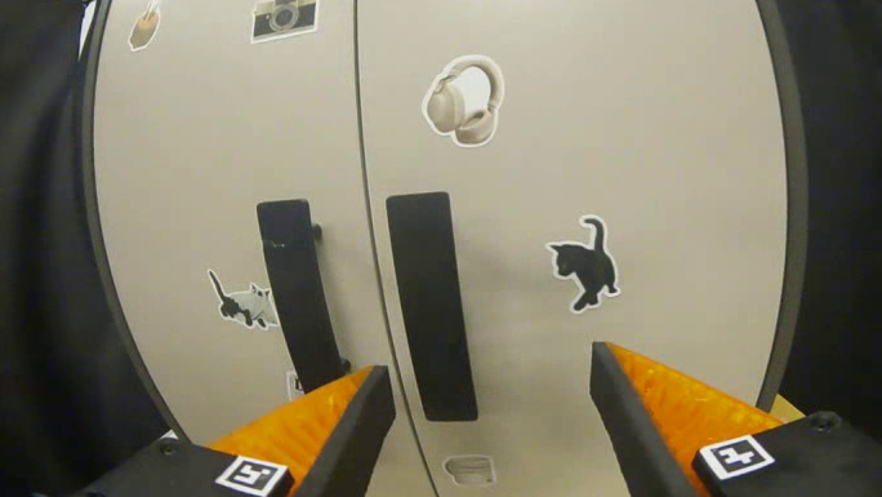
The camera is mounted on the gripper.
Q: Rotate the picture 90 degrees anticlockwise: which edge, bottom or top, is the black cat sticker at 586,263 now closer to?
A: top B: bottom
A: A
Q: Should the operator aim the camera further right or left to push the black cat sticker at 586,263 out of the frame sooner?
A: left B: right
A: A
